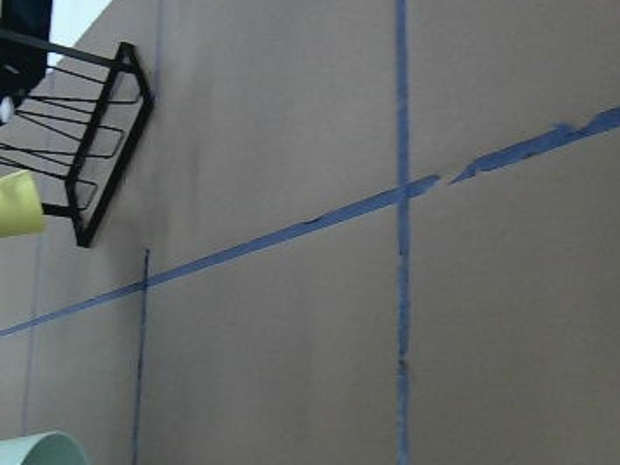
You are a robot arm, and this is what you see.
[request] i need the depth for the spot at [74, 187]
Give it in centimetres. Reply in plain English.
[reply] 107.5 cm, roughly.
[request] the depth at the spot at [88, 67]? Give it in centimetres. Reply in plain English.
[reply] Estimated at 111.4 cm.
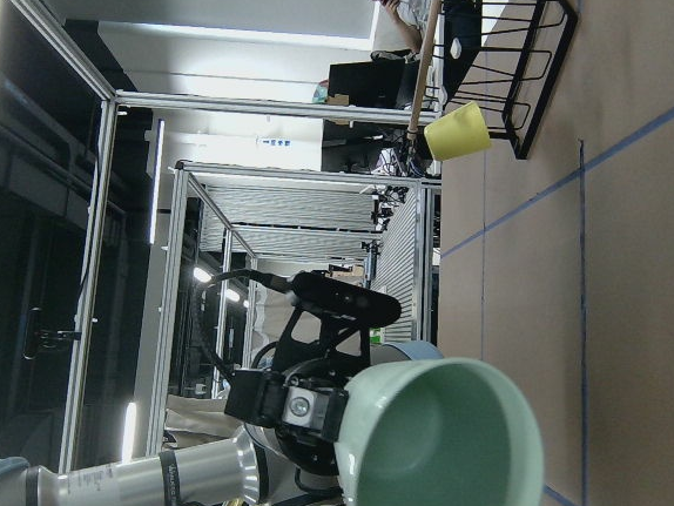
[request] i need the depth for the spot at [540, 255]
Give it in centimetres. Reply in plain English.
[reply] 77.8 cm, roughly.
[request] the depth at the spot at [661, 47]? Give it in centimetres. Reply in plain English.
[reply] Estimated at 51.5 cm.
